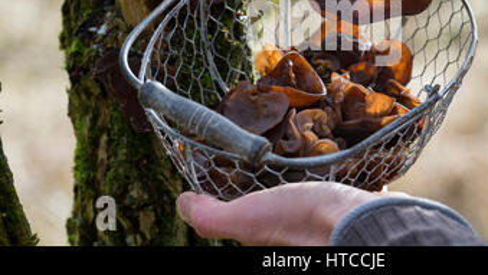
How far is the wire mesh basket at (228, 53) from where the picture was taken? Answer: roughly 73.7 centimeters
